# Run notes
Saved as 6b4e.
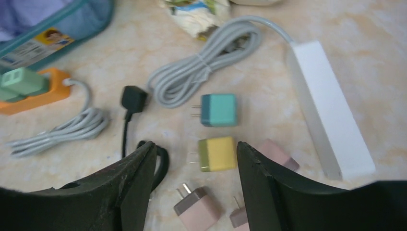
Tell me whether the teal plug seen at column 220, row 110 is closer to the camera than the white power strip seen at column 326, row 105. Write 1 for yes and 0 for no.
0
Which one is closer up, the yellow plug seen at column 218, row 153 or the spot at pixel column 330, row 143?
The spot at pixel column 330, row 143
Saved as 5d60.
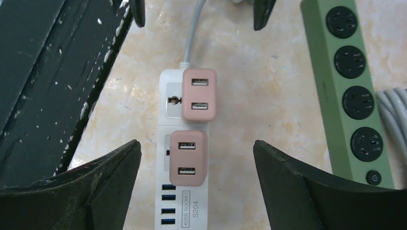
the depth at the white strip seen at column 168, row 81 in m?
0.197 m
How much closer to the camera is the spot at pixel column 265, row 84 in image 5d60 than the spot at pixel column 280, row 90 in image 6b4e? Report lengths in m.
0.044 m
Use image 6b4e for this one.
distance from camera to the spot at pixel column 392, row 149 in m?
0.233 m
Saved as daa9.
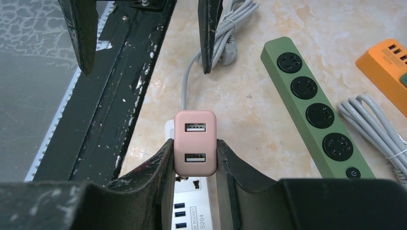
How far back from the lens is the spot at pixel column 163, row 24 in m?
0.389 m
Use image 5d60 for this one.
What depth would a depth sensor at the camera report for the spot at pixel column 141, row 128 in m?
0.221 m
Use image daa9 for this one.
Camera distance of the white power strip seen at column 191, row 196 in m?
0.250 m
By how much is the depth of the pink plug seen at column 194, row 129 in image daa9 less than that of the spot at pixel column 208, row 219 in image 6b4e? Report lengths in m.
0.115 m
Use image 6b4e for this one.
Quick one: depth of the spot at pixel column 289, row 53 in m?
0.261 m
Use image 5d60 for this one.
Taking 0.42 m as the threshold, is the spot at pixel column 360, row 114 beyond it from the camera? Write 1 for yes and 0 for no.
0
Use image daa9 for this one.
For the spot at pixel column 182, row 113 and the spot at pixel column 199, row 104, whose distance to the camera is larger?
The spot at pixel column 199, row 104
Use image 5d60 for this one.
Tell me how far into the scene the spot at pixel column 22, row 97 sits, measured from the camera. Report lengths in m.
0.208 m
